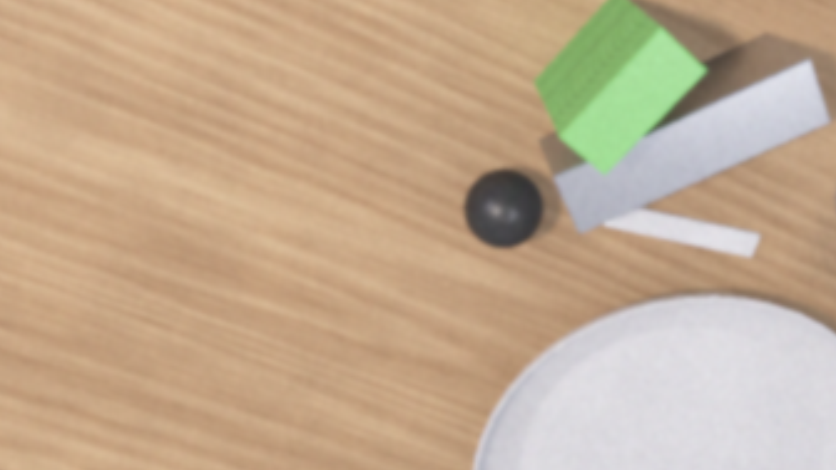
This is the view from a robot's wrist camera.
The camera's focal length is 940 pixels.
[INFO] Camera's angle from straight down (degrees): 23
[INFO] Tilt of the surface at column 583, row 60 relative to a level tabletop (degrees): 90
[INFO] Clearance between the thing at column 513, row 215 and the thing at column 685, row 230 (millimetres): 39
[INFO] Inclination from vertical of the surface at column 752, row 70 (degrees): 1
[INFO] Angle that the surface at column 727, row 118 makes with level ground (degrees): 0
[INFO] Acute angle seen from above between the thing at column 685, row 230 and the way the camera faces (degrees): 76
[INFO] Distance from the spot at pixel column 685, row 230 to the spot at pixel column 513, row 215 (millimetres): 103
